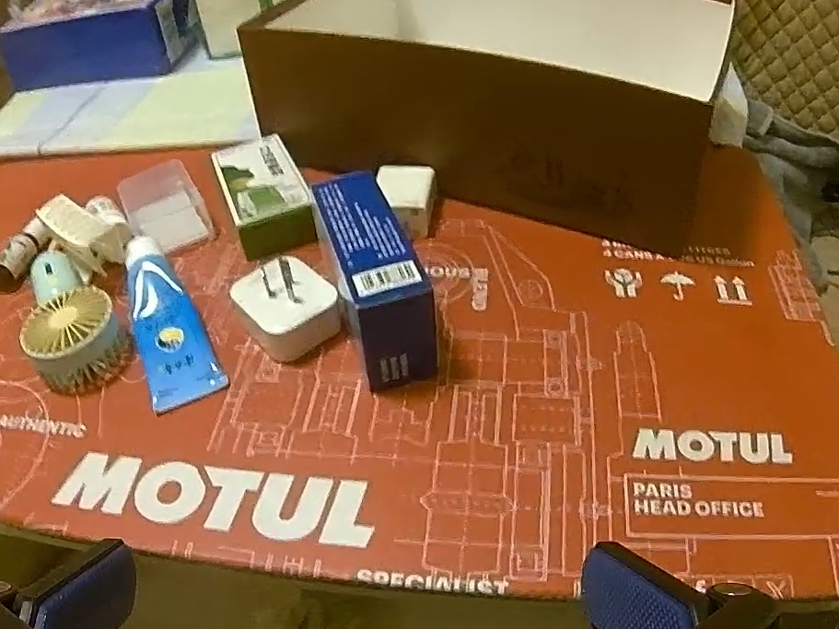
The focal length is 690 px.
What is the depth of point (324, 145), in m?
0.505
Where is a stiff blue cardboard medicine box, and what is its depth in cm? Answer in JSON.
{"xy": [383, 283], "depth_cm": 33.2}
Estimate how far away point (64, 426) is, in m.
0.383
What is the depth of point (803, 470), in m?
0.300
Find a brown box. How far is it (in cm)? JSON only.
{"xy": [556, 87], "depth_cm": 36.8}
